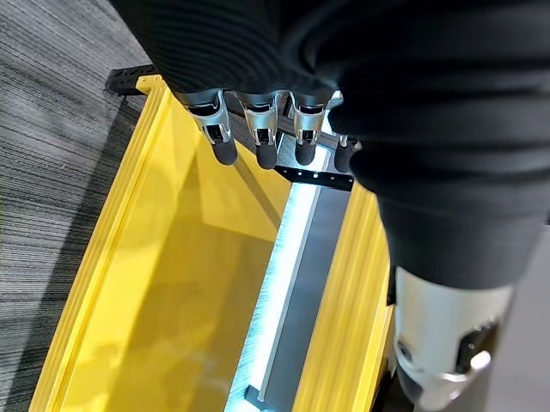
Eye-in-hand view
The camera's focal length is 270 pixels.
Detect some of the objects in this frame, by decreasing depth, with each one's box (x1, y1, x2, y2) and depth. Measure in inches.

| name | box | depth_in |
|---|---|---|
| black metal bracket | [105, 64, 354, 191] | 17.0 |
| yellow plastic crate | [30, 76, 391, 412] | 15.3 |

